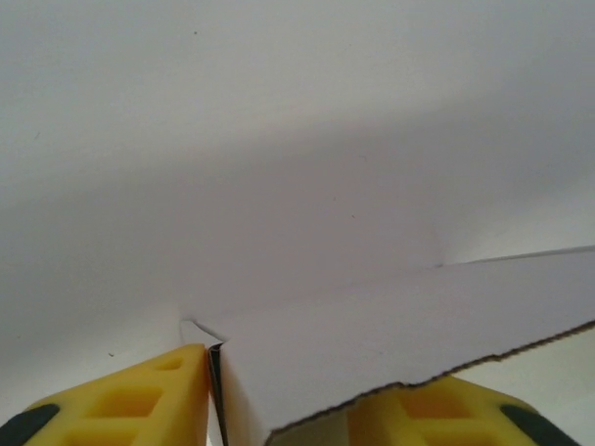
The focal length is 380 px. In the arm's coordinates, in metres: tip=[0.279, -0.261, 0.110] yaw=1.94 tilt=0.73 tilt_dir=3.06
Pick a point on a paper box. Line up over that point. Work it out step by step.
Paper box: pixel (272, 168)
Going straight down, the gripper lands at: (213, 332)
Gap right in the picture ≈ 0.030 m
Gap up in the picture ≈ 0.083 m
Picture right, in the arm's axes = (cos(yaw), sin(yaw)) = (cos(1.94), sin(1.94)) = (-0.361, 0.933)
Picture up, in the arm's axes = (-sin(yaw), cos(yaw)) = (-0.933, -0.361)
Move = gap right × picture right + gap up × picture up = 0.030 × (-0.361, 0.933) + 0.083 × (-0.933, -0.361) = (-0.088, -0.002) m
New position = tip + move = (0.279, -0.261) + (-0.088, -0.002) = (0.191, -0.263) m
Length of the move = √((-0.088)² + (-0.002)²) = 0.088 m
Lined up before the move (within 0.02 m)? 0.088 ≥ 0.02, so no
